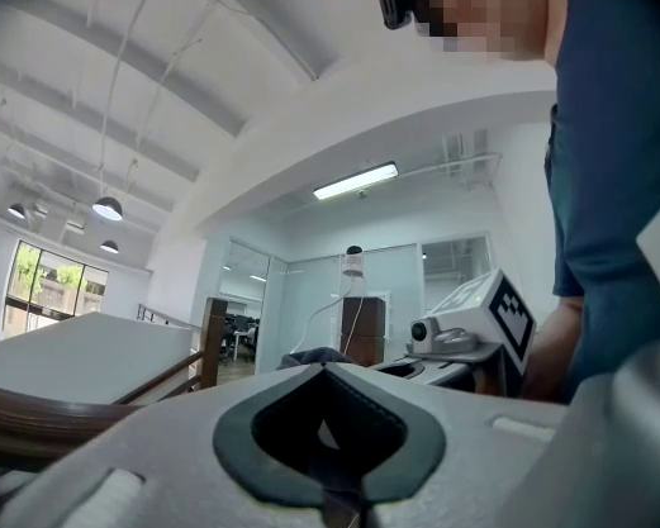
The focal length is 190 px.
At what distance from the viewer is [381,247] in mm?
2789

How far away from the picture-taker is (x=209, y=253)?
2.415m

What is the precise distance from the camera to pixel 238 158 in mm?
1938

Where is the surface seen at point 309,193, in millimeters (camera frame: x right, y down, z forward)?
(-355, -1249, 3245)

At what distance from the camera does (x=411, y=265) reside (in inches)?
98.62

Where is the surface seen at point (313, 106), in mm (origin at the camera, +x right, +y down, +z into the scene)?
(-142, -1367, 1399)

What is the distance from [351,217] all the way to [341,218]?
194 millimetres

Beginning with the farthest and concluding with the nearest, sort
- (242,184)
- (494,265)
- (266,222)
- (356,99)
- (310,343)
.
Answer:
(266,222)
(310,343)
(494,265)
(242,184)
(356,99)

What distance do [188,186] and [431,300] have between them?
503.2 centimetres

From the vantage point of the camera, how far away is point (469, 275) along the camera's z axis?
108.69 inches

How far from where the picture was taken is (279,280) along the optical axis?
11.851 ft

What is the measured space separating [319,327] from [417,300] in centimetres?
156.5

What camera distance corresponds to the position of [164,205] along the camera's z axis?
138.22 inches

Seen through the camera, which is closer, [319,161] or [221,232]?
[319,161]

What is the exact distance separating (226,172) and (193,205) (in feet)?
3.262

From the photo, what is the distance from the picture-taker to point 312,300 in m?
3.221

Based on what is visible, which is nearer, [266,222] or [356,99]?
[356,99]
